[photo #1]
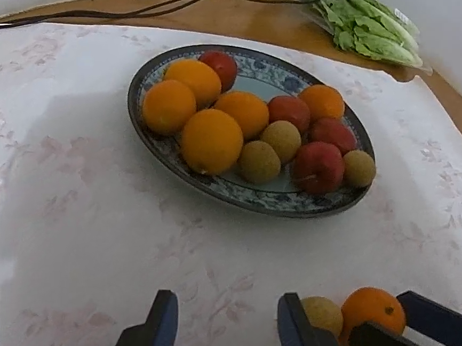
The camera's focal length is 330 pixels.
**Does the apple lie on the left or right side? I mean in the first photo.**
right

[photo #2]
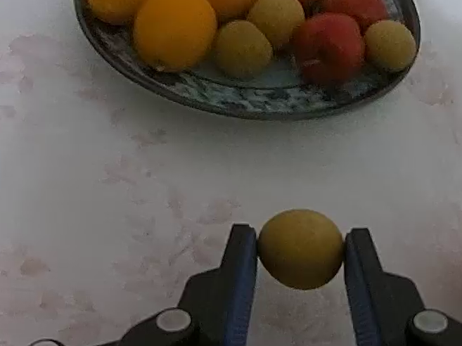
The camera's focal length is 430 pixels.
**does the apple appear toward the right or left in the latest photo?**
right

